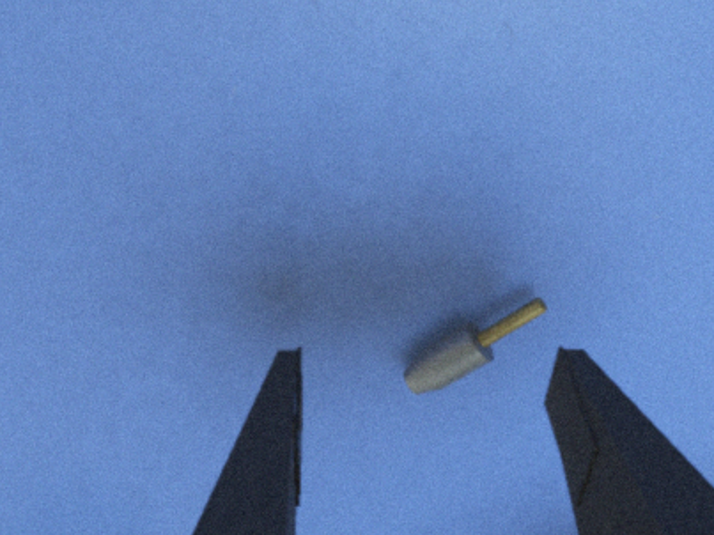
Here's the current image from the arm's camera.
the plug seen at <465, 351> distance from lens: 0.176 meters
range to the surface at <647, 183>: 0.159 meters
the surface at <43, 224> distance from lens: 0.160 meters
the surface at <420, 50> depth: 0.139 meters
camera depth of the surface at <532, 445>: 0.214 meters
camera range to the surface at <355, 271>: 0.172 meters
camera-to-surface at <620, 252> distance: 0.171 meters
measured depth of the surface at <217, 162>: 0.152 meters
